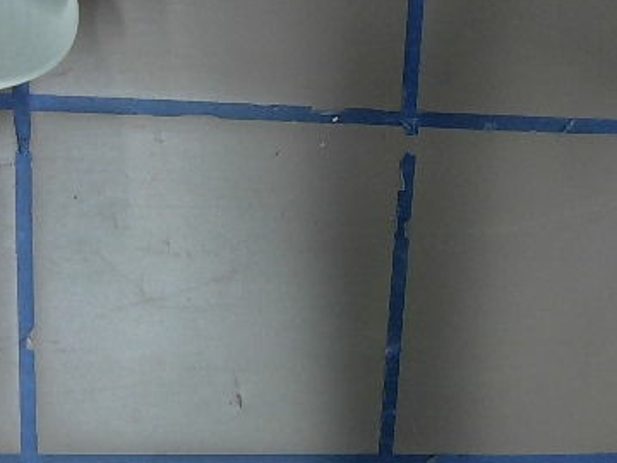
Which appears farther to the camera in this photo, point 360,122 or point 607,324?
point 607,324

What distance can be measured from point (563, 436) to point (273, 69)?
330 millimetres

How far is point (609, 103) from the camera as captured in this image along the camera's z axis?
1.686ft

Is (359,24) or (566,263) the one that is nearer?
(359,24)

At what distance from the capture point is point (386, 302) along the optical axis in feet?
1.759

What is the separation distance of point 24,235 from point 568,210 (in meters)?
0.355

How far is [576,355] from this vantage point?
1.825ft

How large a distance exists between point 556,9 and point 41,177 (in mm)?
340

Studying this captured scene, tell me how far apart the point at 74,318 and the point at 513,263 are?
293mm

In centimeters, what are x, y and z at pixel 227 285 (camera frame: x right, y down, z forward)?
(-5.3, 3.5, 52.5)

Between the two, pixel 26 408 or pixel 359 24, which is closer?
pixel 359 24

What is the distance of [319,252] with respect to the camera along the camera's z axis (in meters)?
0.524

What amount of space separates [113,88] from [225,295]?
15.1 cm

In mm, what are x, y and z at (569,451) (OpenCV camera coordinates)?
(188, 158, 575)

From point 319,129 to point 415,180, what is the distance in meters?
0.072

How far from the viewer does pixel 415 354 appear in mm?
547

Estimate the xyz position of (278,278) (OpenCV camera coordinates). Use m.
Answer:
(-0.020, 0.031, 0.526)

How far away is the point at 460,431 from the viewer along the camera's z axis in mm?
564

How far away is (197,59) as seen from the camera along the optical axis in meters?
0.487

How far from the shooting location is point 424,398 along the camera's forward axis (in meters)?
0.556

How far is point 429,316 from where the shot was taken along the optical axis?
541 millimetres
